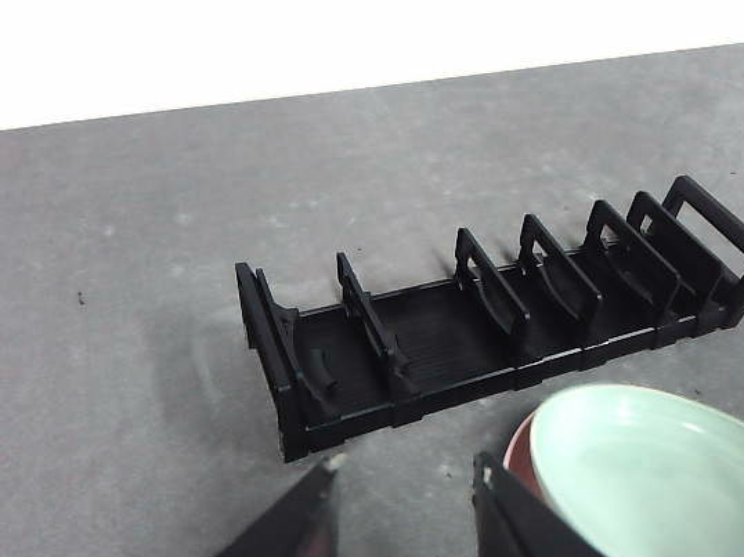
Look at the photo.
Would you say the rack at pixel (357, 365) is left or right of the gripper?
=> Left
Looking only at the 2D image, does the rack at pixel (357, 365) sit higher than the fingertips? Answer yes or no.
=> Yes
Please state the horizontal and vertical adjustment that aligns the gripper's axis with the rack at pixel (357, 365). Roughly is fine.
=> Left 2 in, down 5 in
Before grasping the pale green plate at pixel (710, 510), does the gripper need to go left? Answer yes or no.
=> No
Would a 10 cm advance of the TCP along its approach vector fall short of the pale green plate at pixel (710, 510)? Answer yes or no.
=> Yes
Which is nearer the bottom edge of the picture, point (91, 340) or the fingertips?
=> The fingertips
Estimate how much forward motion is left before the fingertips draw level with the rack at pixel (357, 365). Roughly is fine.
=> ~13 in
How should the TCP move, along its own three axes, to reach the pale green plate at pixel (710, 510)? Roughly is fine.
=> Right 7 in, down 6 in, forward 8 in
